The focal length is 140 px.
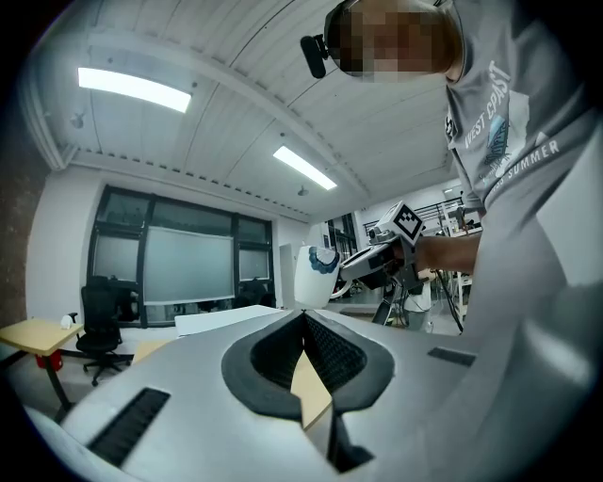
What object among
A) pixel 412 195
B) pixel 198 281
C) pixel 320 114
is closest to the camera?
pixel 320 114

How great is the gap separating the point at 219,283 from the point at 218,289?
114 mm

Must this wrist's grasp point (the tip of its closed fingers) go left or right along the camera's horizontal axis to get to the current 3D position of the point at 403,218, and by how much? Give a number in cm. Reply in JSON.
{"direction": "right", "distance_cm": 17.8}

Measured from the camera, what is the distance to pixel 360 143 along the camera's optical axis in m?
1.830

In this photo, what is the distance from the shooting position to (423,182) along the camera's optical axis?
243.2 centimetres

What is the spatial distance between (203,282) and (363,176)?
3794mm

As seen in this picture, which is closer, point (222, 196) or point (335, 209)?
point (222, 196)

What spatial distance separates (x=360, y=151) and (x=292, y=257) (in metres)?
2.404

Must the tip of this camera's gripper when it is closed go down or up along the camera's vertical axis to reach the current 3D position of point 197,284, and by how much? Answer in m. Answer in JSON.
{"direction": "down", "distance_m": 0.790}

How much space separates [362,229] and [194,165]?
5.551 m

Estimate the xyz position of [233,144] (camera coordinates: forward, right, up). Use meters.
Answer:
(1.666, -0.972, 1.338)

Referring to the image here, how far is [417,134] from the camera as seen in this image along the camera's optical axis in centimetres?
151.0

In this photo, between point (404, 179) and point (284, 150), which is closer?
point (284, 150)

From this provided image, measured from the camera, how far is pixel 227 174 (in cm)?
225.5

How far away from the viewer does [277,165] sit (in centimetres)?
222.4

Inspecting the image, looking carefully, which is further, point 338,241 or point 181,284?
point 338,241

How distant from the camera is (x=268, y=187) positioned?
284.1cm

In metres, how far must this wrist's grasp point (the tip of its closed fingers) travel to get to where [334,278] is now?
0.130

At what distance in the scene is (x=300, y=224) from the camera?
4.211 meters

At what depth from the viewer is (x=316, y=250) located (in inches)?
9.04

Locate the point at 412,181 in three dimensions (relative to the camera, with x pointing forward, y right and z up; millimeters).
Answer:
(2598, 2466, 1310)

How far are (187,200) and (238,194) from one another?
1.059 meters

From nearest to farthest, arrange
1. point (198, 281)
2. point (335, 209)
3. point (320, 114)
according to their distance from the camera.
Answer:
point (320, 114), point (198, 281), point (335, 209)

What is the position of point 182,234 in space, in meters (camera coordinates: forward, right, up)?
(2.194, -2.241, 0.083)

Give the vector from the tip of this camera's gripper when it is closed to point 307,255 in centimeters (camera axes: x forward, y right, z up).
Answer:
(12.3, 0.1, 2.6)

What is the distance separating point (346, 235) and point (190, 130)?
547.1cm

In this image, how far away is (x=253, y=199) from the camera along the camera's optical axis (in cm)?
306.2
